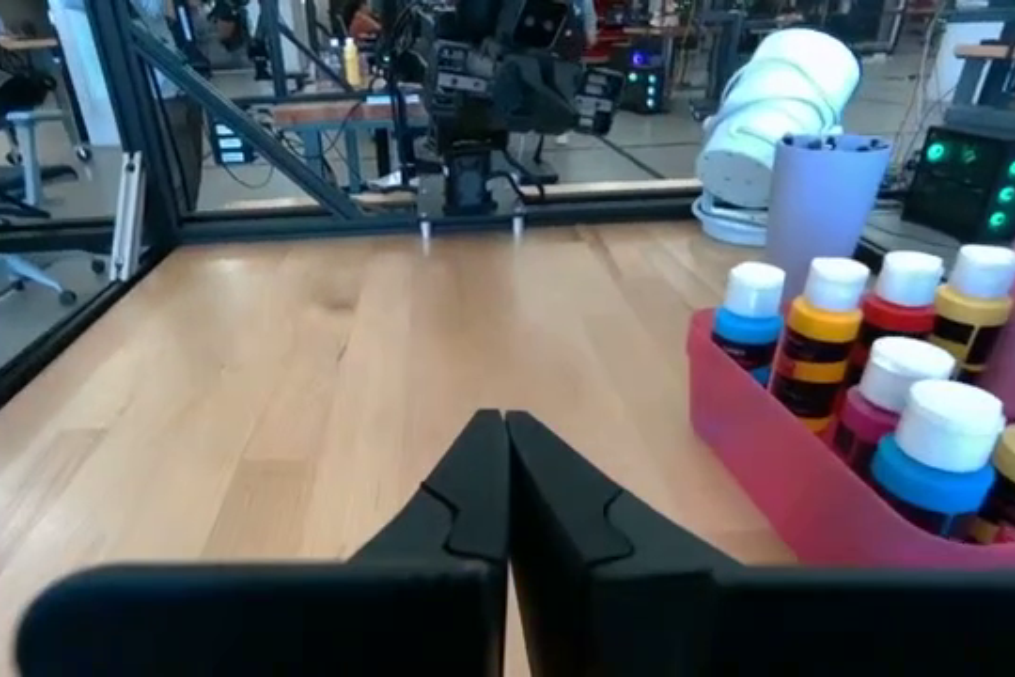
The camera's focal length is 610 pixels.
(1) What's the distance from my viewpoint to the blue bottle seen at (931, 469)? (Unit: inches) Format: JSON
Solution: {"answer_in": 8.4}
